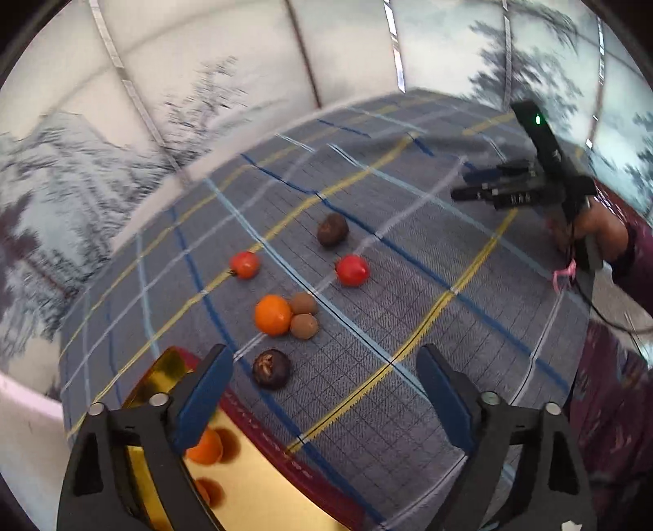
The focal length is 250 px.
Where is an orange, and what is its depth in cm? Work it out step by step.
Pixel: (273, 314)
Edges: (273, 295), (273, 335)
Size in pixels = 335 - 295 = 40 px
Real size ≈ 3.9 cm
Distance from the camera = focal length * real size / size in pixels = 250 * 3.9 / 40 = 24.4 cm
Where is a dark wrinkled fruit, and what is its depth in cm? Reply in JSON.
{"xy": [270, 369], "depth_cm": 20.6}
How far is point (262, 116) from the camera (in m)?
0.620
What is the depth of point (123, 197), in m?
0.476
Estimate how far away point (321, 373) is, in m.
0.215
